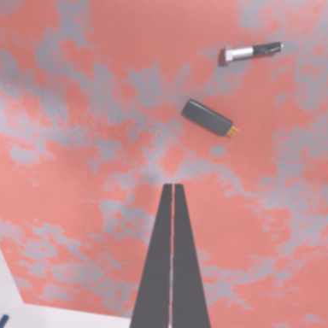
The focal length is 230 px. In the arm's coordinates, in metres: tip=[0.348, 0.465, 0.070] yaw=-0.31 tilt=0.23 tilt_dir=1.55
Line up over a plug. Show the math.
Plug: at (209, 118)
Spot straight below the gripper: (179, 139)
Gap right in the picture ≈ 0.020 m
Gap up in the picture ≈ 0.021 m
Picture right, in the arm's axes = (cos(yaw), sin(yaw)) = (cos(-0.31), sin(-0.31)) = (0.952, -0.305)
Picture up, in the arm's axes = (-sin(yaw), cos(yaw)) = (0.305, 0.952)
Move = gap right · picture right + gap up · picture up = 0.020 · (0.952, -0.305) + 0.021 · (0.305, 0.952) = (0.025, 0.014) m
New position = tip + move = (0.348, 0.465) + (0.025, 0.014) = (0.373, 0.479) m
Distance to move = √(0.025² + 0.014²) = 0.029 m
Lined up before moving (within 0.02 m)? 0.029 ≥ 0.02, so no
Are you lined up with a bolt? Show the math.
Bolt: at (250, 50)
Spot straight below the gripper: (179, 139)
Gap right in the picture ≈ 0.041 m
Gap up in the picture ≈ 0.066 m
Picture right, in the arm's axes = (cos(yaw), sin(yaw)) = (cos(-0.31), sin(-0.31)) = (0.952, -0.305)
Picture up, in the arm's axes = (-sin(yaw), cos(yaw)) = (0.305, 0.952)
Move = gap right · picture right + gap up · picture up = 0.041 · (0.952, -0.305) + 0.066 · (0.305, 0.952) = (0.059, 0.050) m
New position = tip + move = (0.348, 0.465) + (0.059, 0.050) = (0.407, 0.515) m
Distance to move = √(0.059² + 0.050²) = 0.077 m
Lined up (within 0.02 m)? 0.077 ≥ 0.02, so no
